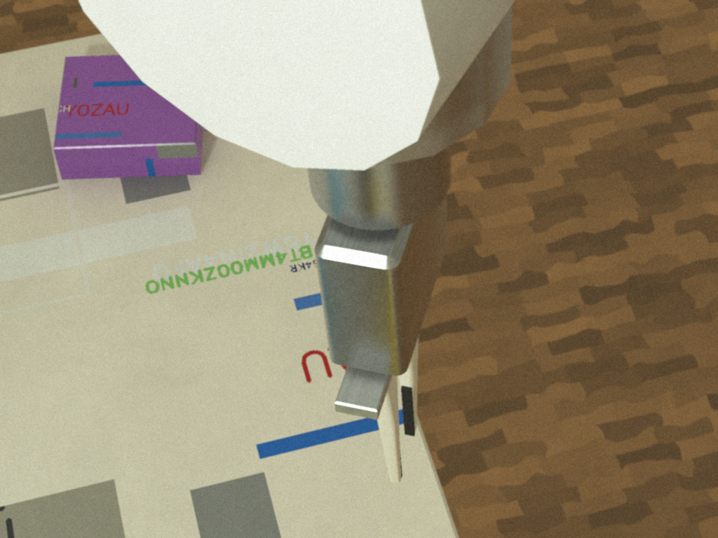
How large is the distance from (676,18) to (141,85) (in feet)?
5.119

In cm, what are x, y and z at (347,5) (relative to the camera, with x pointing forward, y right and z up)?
(32.0, -0.3, 5.9)

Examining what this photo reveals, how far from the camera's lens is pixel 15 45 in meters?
2.261

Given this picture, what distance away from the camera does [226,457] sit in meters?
0.752

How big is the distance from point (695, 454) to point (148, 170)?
113.0cm

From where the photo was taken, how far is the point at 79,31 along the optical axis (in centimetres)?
227.8

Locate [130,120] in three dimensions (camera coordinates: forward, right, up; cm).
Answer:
(85.6, -13.6, 8.9)

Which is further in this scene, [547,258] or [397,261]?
[547,258]

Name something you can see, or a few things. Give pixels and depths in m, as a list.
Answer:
- box (120,125): 0.853 m

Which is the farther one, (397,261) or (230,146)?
(230,146)

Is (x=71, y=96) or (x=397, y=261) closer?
(x=397, y=261)

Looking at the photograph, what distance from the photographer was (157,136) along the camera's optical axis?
0.848 meters

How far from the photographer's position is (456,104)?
39.0 centimetres

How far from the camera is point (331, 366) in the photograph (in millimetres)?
784

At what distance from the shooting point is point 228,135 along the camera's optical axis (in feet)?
1.253

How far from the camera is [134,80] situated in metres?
0.875

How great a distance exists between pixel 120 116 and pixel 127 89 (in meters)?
0.022

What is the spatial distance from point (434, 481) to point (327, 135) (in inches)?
16.15
